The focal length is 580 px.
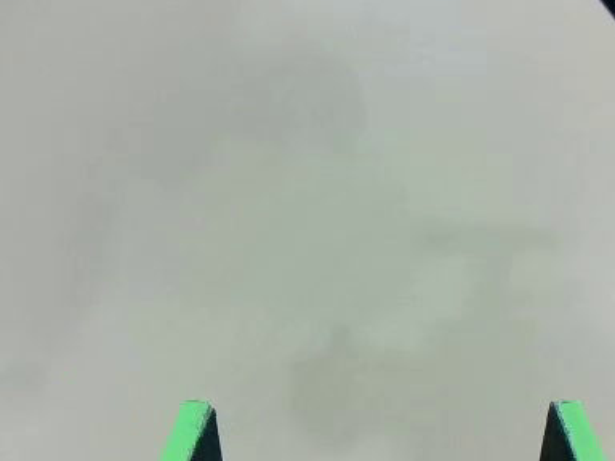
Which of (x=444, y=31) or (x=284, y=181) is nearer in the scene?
(x=284, y=181)

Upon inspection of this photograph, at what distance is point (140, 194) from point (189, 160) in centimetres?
3.0

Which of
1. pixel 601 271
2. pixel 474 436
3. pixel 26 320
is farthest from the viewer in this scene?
pixel 601 271

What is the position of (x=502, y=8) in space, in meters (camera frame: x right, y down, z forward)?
(0.121, -0.143, 0.338)

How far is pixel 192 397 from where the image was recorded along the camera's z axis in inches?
10.75

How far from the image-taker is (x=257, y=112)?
0.981ft

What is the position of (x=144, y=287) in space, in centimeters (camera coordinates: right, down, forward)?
(-8.0, 2.7, 27.7)

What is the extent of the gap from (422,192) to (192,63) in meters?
0.14

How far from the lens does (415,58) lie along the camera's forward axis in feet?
1.05

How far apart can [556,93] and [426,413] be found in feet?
0.69

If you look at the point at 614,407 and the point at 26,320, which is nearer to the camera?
the point at 26,320

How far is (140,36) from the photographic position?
294 millimetres

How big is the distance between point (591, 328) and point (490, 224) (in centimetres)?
9.2

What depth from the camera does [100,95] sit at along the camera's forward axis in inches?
11.26

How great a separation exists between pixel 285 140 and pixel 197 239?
68mm

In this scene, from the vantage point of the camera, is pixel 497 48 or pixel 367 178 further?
pixel 497 48

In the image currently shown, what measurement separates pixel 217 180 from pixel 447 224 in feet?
0.41

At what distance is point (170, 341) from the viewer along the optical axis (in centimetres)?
27.5

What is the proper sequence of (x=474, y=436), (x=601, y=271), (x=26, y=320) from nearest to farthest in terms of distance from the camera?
(x=26, y=320)
(x=474, y=436)
(x=601, y=271)

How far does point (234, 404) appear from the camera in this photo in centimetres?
27.6

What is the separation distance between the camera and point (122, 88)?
0.946ft

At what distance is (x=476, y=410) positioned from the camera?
297 millimetres

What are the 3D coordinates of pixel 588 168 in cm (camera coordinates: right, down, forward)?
(17.4, -4.1, 33.2)
